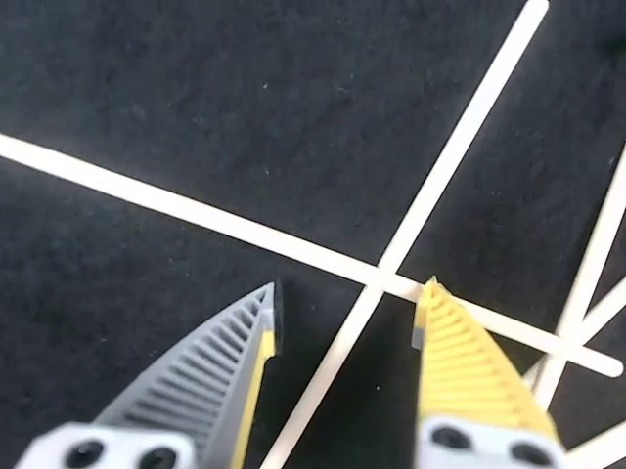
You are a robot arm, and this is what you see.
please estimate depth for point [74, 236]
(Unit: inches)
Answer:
The depth is 4.9in.
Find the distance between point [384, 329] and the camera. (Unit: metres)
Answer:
Approximately 0.140m.
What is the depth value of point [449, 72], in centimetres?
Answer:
Close to 12.5cm.
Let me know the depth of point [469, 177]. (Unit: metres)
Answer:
Point [469, 177] sits about 0.131m away.
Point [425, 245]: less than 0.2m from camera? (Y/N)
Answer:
Y.
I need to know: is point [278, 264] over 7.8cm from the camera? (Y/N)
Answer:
Y.
